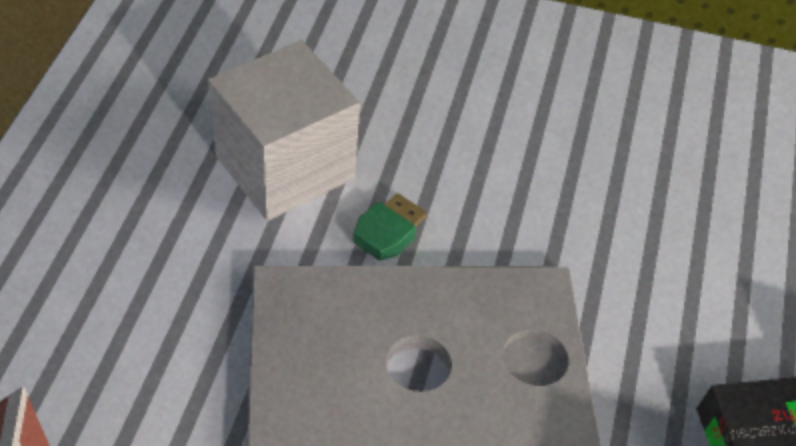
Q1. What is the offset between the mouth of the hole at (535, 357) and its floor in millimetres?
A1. around 5 millimetres

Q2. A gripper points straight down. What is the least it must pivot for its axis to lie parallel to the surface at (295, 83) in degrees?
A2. around 90°

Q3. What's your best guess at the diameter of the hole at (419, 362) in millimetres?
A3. around 22 millimetres

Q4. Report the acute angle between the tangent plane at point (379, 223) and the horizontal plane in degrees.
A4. around 2°

